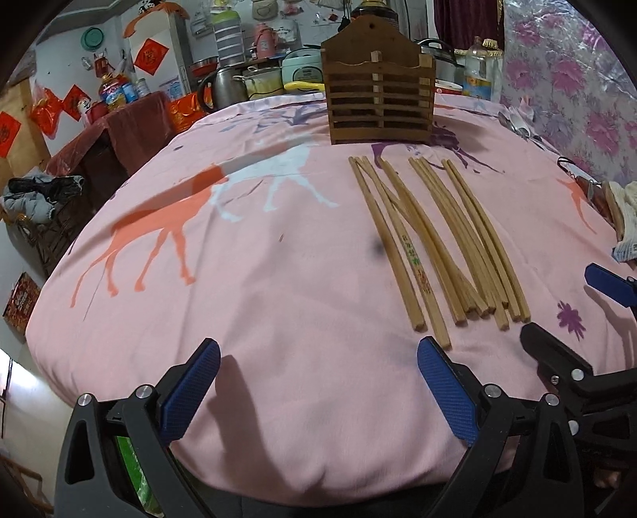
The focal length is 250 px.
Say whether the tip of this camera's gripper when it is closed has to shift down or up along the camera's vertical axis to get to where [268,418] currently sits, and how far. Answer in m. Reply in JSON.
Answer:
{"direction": "down", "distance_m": 0.034}

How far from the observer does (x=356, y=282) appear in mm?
148

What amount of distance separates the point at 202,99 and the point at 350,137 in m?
0.90

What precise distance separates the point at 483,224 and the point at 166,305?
25.8cm

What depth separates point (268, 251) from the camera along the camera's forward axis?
0.17 m

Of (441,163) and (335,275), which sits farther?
(441,163)

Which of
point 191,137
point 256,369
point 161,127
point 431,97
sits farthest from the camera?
point 161,127

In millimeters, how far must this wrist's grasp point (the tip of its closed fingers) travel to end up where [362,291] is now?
36

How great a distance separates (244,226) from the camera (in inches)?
7.68

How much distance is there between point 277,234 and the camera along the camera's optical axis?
0.18 m

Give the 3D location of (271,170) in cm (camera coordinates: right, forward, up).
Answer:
(-5.6, 26.1, 11.5)

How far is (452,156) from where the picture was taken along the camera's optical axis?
0.847 ft

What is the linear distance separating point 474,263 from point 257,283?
0.485 feet

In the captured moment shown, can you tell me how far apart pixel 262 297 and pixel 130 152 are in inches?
71.40

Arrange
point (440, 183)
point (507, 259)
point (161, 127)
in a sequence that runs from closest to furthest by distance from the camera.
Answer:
point (507, 259) → point (440, 183) → point (161, 127)

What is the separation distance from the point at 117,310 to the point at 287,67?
1010mm

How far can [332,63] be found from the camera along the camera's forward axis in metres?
0.22

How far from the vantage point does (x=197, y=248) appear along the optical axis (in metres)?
0.18

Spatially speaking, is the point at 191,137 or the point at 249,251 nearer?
the point at 249,251

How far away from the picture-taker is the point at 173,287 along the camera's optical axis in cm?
15.8

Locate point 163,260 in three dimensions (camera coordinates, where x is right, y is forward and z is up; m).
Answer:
(-0.135, 0.179, 0.009)

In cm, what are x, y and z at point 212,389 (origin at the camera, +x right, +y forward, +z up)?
(-5.6, 10.8, -6.1)

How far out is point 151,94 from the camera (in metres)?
1.22

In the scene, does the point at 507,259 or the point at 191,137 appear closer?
the point at 507,259

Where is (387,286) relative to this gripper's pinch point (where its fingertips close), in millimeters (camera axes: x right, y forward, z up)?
(41, 13, 26)

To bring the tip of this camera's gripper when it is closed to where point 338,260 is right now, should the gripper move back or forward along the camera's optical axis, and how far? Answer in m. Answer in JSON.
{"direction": "forward", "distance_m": 0.030}

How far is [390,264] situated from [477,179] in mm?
178
